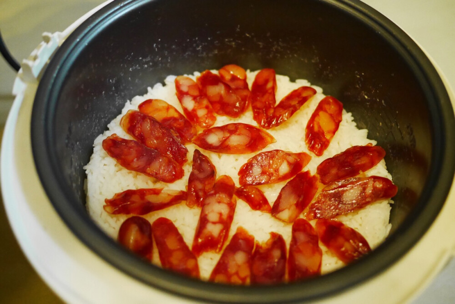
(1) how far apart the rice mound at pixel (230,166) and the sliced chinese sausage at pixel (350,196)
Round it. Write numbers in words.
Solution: seven centimetres
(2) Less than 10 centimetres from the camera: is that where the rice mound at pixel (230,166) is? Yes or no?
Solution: no
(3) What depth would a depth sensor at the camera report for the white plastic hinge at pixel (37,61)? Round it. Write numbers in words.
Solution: twenty-three centimetres
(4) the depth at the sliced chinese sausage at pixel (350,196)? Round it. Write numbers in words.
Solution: twenty-six centimetres
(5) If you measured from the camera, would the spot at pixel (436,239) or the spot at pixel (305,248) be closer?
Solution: the spot at pixel (436,239)
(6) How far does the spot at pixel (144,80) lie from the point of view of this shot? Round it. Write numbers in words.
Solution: thirty-one centimetres
